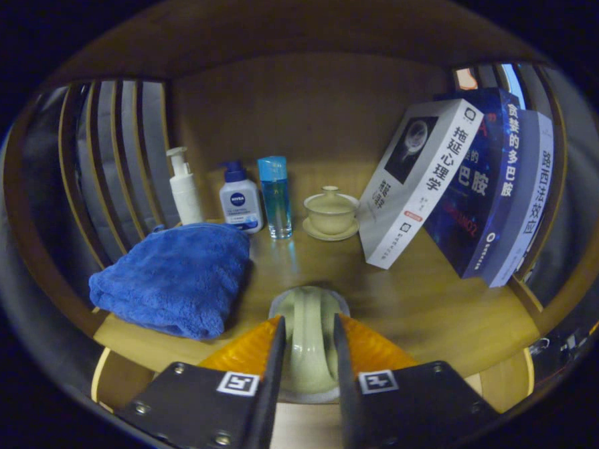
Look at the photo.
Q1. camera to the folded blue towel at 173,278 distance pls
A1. Depth: 17.7 centimeters.

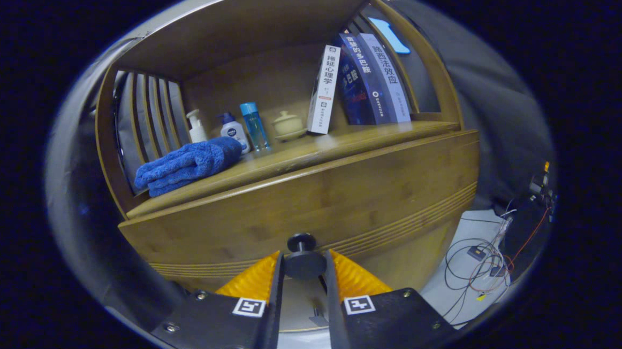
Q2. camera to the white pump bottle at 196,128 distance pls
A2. Depth: 38.1 centimeters.

